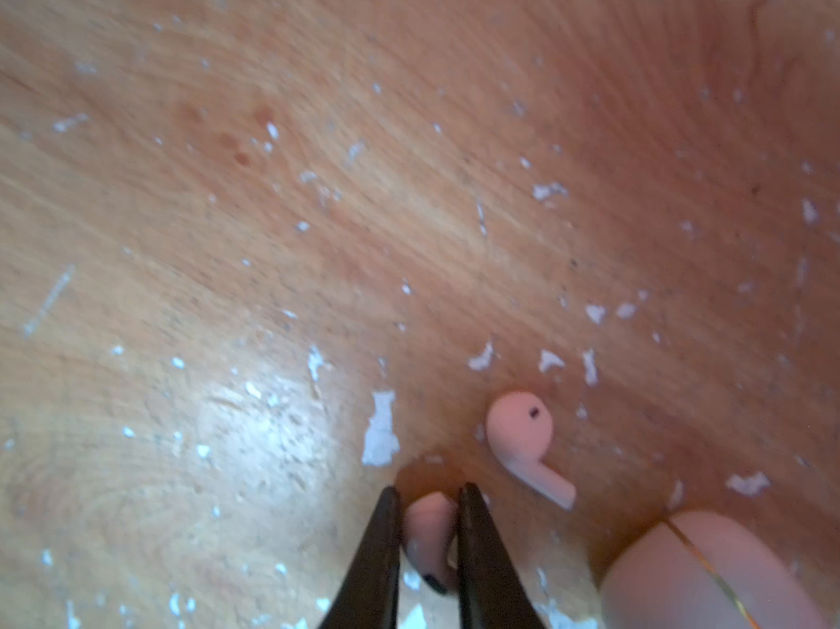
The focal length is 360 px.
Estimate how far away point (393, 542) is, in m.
0.076
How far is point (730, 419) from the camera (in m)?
0.098
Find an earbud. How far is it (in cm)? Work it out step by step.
Location: (518, 421)
Endpoints: (508, 394), (541, 493)
Size in the image = sqrt((541 - 508)^2 + (493 - 394)^2) = 104 px
Real size ≈ 2.6 cm
Depth = focal length * real size / size in the image = 360 * 2.6 / 104 = 9.0 cm
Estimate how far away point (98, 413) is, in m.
0.097
